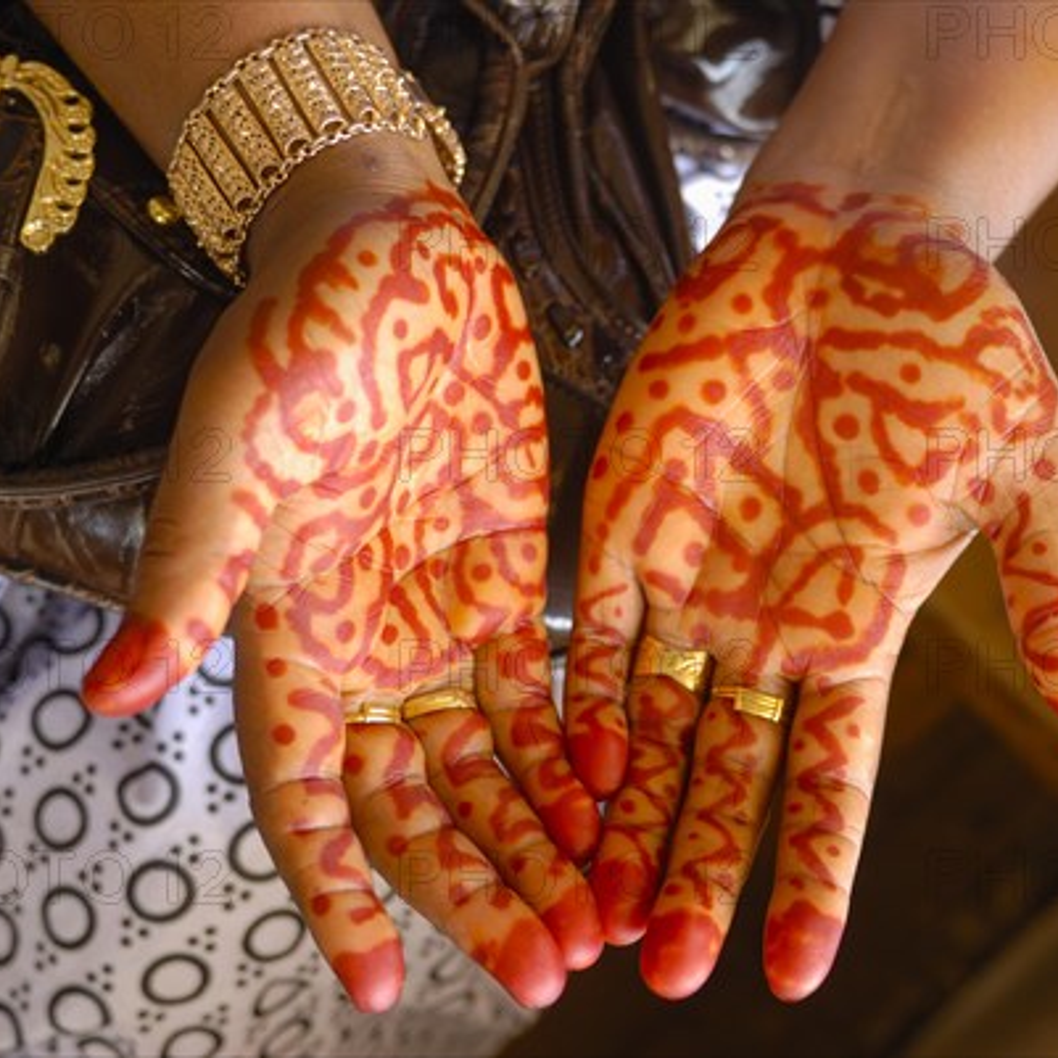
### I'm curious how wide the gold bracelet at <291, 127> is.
2.5 cm

